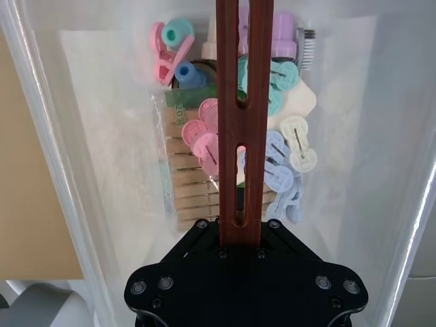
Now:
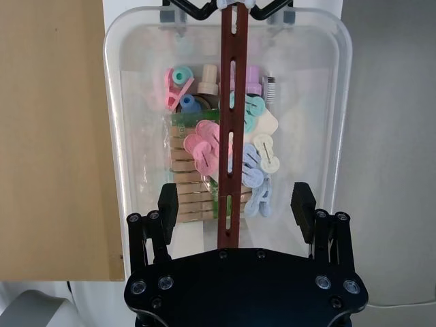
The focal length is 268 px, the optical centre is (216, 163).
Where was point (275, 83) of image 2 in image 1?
[315, 39]
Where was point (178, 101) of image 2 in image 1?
[173, 72]
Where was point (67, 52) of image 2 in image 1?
hidden
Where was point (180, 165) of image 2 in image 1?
[180, 160]
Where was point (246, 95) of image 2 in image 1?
[272, 60]
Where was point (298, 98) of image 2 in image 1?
[347, 61]
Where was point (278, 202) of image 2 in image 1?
[312, 205]
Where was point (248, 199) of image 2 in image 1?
[271, 199]
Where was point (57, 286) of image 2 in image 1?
hidden
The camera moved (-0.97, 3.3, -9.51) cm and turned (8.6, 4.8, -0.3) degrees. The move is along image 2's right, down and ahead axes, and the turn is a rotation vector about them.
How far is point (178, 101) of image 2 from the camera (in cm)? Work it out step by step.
Same point in image 1: (173, 72)
Lens distortion: small
Corrected for the turn = (173, 72) rotated by (-8.6, -4.8, 0.3) degrees = (152, 114)
Parallax in x = 152 − 178 = -26 px
Pixels from centre = 152 − 216 = -64 px
Depth = (focal length × move right − pixels from centre × move ahead) / parallax = (268 × (-0.97) − (-64) × (-9.51)) / (-26) = (-259.96 − 608.64) / (-26) = -868.6 / (-26) = 33.4 cm
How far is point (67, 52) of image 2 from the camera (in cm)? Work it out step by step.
Same point in image 1: hidden, so can't triangulate
Depth ≈ 36.8 cm
